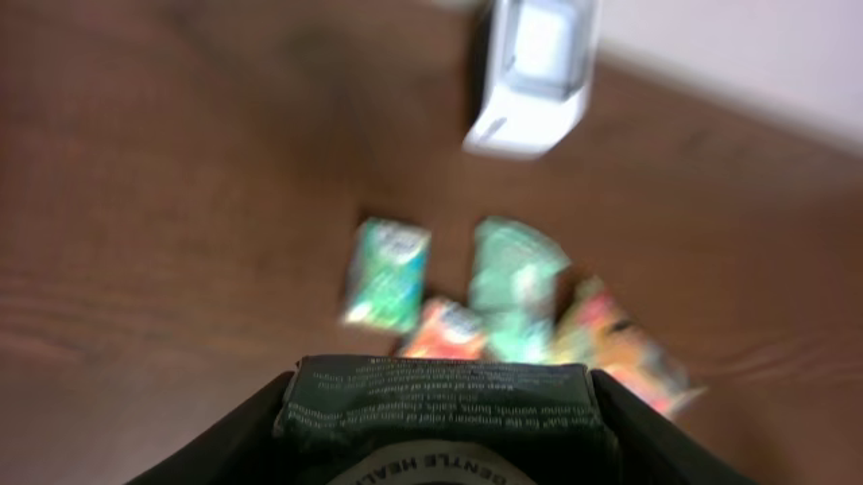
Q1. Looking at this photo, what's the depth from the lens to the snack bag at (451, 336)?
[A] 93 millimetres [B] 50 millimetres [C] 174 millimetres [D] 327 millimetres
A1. [D]

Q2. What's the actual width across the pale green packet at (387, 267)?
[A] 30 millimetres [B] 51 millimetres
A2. [B]

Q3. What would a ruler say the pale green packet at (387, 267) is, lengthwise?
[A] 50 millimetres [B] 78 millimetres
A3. [B]

